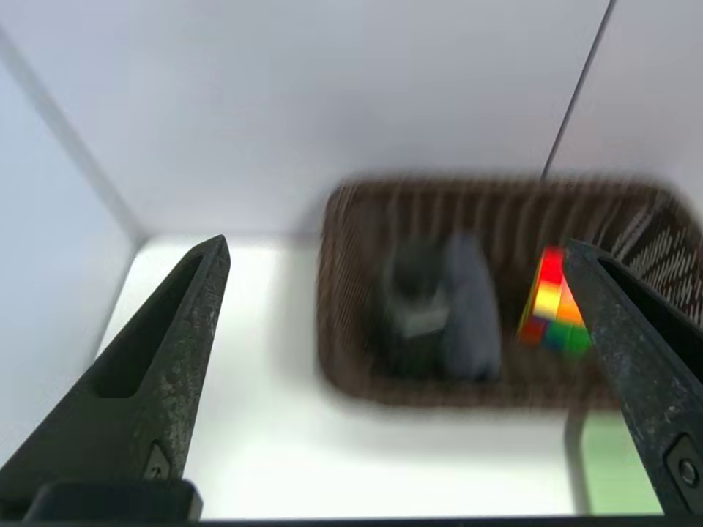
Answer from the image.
**How far away does pixel x=403, y=78 sit from the point where this was shot?**
331 mm

**For this image, is the camera closer to pixel x=549, y=315 or not, when compared with pixel x=246, y=246?**
Yes

**Can you tell if pixel x=157, y=363 is more than 40 mm away from the camera?**
Yes

**Which is the more faraway one, pixel x=515, y=424 or pixel x=80, y=405?**
Pixel x=515, y=424

**What's the camera's distance to pixel x=561, y=351?**
410 mm

**How far apart, point to point, are pixel x=561, y=351 and pixel x=157, y=363?**
400 mm

